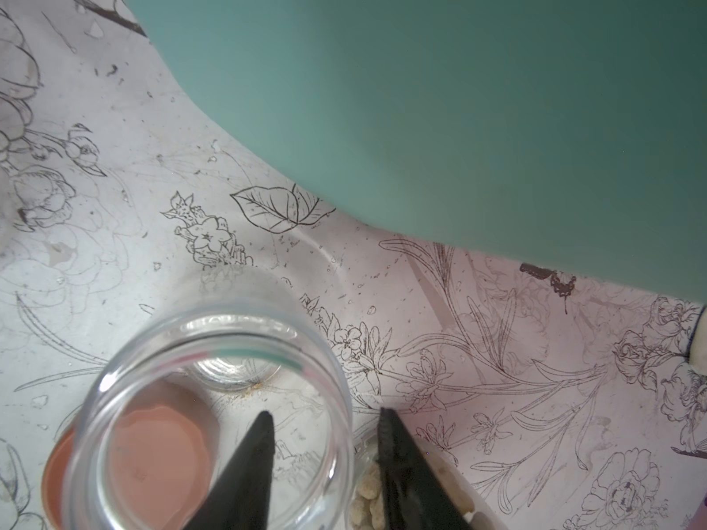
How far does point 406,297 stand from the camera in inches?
8.47

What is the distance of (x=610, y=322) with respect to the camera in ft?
0.959

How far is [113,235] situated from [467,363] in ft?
0.822

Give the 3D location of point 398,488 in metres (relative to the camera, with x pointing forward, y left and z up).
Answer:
(0.080, -0.011, -0.054)

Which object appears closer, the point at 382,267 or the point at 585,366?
the point at 382,267

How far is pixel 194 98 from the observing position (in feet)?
0.485

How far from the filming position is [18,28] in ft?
0.404

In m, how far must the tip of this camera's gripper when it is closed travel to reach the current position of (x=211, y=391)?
0.116

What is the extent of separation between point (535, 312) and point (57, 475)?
1.069 ft

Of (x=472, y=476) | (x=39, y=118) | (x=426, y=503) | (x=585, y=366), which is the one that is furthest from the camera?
(x=585, y=366)

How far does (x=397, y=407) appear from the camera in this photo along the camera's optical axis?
22.6 cm

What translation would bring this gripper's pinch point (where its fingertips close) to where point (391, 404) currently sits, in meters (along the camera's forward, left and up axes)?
(0.128, -0.035, -0.046)

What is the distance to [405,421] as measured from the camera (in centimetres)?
23.0

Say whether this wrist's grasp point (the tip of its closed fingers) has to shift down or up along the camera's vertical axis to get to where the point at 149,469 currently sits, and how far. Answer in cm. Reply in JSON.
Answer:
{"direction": "down", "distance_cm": 5.5}

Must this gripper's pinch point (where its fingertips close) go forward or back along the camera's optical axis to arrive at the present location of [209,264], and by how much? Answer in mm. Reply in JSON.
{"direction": "forward", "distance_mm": 71}

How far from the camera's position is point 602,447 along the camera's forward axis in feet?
1.030

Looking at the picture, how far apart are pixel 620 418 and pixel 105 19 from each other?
1.610 feet

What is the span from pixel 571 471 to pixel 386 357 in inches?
9.19

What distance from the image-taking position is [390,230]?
19.4 cm

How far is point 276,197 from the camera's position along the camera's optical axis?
6.87 inches

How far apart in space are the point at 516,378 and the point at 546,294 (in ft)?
0.227

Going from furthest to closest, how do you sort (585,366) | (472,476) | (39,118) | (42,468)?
(585,366)
(472,476)
(42,468)
(39,118)

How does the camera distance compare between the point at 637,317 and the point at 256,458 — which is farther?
the point at 637,317

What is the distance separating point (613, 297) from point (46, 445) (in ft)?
1.397

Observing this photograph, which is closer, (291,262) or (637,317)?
(291,262)

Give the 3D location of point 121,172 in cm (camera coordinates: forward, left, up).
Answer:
(14.5, 12.2, 4.5)

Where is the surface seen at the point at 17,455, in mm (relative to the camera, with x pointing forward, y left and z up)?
(145, 181, -96)
